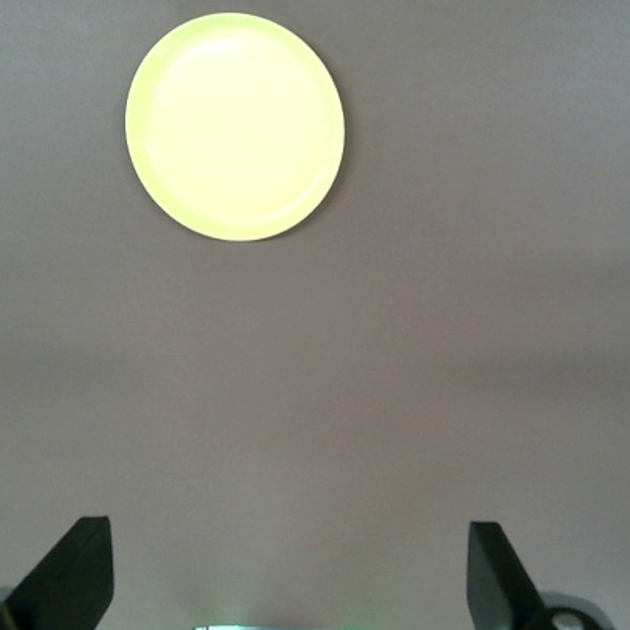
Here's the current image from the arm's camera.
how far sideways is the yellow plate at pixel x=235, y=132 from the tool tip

Left: 3in.

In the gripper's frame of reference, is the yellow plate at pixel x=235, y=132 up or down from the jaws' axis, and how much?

Up: 7in.

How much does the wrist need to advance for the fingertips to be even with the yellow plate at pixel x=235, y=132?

~15in.

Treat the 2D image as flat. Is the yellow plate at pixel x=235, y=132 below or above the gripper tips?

Above.

